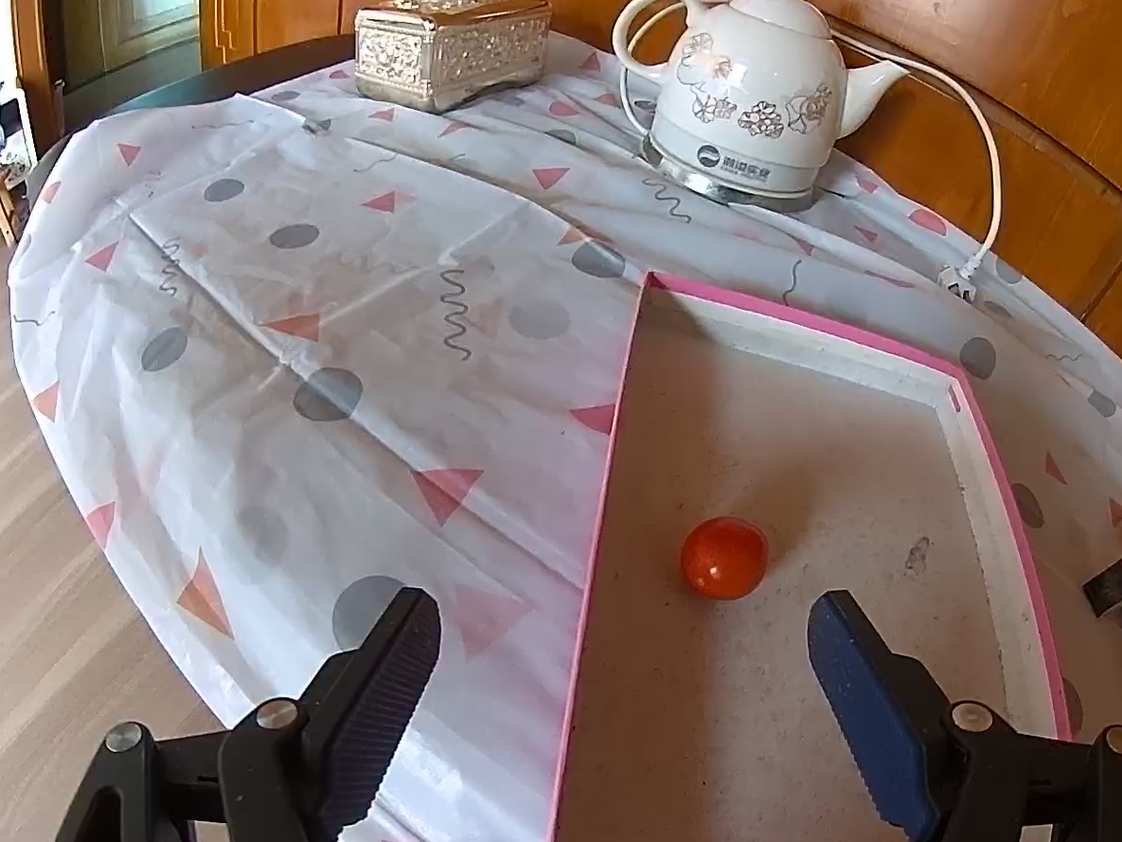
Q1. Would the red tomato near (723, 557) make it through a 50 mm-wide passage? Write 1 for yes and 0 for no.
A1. 1

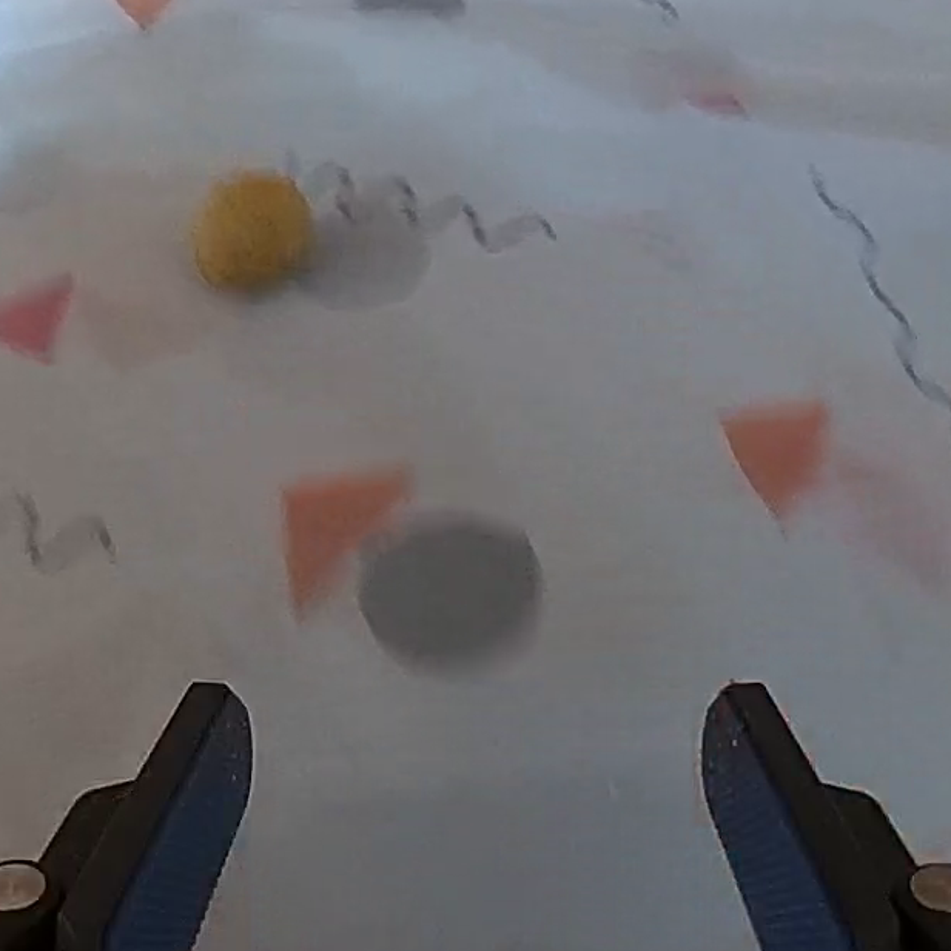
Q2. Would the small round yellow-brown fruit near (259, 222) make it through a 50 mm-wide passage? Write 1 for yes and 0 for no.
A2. 1

